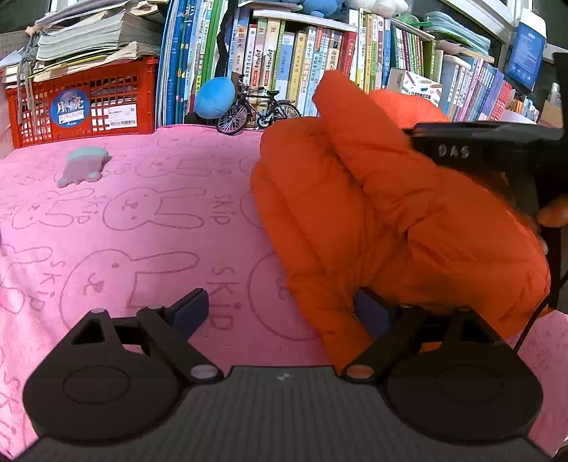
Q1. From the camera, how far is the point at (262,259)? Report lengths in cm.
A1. 19.4 centimetres

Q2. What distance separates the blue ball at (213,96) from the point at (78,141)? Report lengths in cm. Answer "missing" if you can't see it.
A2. 26.4 centimetres

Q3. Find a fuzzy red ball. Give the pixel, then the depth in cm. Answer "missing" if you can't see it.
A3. missing

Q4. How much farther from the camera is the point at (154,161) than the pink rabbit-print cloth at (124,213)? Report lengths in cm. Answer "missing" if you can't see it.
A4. 9.9 centimetres

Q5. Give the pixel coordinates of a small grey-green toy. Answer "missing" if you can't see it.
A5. (83,167)

